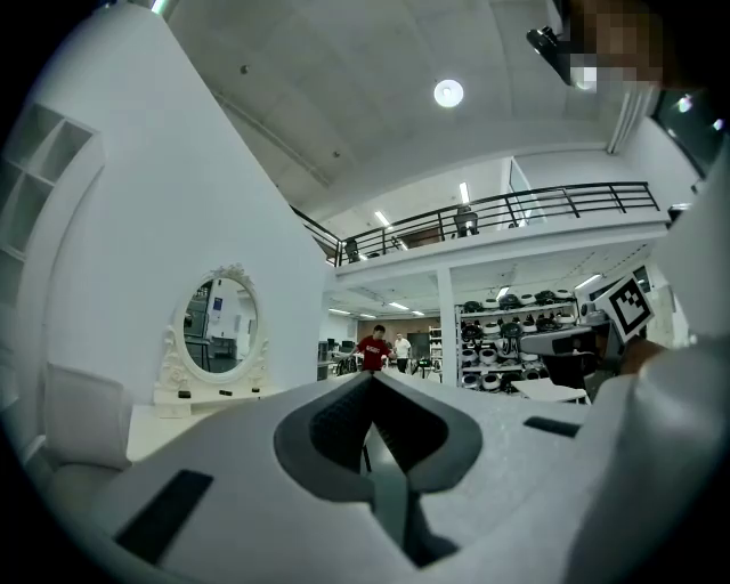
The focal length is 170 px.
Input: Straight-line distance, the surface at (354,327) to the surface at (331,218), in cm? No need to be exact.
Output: 445 centimeters.
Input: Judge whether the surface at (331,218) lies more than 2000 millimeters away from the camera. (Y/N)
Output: Y.
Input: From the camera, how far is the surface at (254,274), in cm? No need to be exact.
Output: 104 centimeters.
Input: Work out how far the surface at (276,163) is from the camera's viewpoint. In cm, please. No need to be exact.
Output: 403 centimeters.
